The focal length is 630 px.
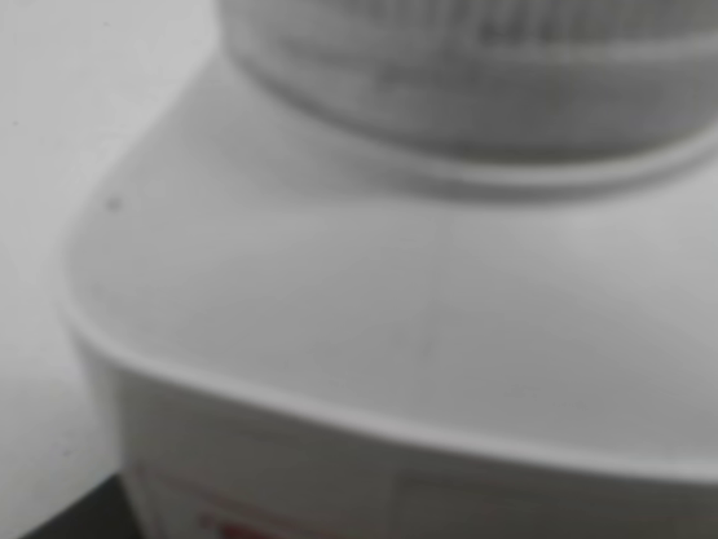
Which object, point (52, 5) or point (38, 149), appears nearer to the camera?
point (38, 149)

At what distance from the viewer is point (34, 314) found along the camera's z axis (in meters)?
0.153

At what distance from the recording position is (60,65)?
24.8cm

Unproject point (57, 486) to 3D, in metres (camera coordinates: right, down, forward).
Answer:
(-0.055, 0.040, 0.122)

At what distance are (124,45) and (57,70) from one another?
0.101 ft

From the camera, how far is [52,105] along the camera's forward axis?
8.88 inches

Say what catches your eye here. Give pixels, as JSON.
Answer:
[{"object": "ribbed cap", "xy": [484, 27]}]

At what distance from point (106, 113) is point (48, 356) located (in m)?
0.112

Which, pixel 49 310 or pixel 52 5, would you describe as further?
pixel 52 5

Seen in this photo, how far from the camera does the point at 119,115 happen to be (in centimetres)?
22.6

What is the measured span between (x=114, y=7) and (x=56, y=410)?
21.9 centimetres

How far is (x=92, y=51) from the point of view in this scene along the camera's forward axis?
0.259 metres

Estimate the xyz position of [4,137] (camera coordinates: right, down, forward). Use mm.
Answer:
(-111, -42, 204)

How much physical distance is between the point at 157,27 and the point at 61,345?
7.10 inches

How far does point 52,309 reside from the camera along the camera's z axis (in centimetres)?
15.5

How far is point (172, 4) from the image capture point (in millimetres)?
293

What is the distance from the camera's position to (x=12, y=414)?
5.19 inches
